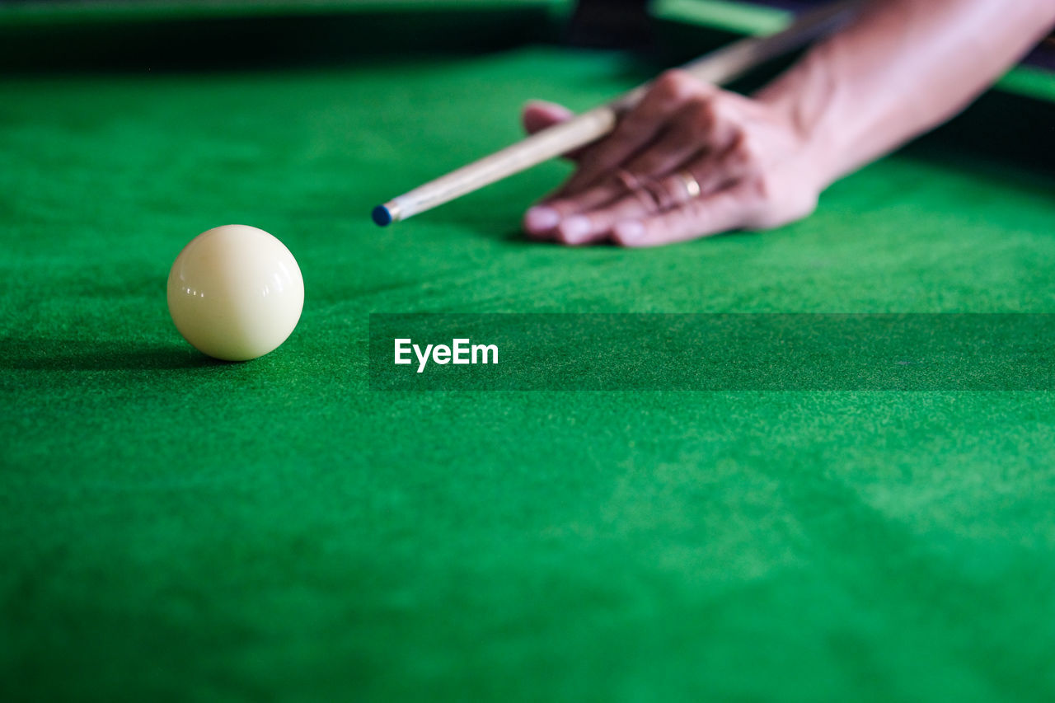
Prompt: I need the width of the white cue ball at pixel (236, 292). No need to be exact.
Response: 53 mm.

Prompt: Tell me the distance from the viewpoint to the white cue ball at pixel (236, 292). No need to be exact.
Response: 563 mm.

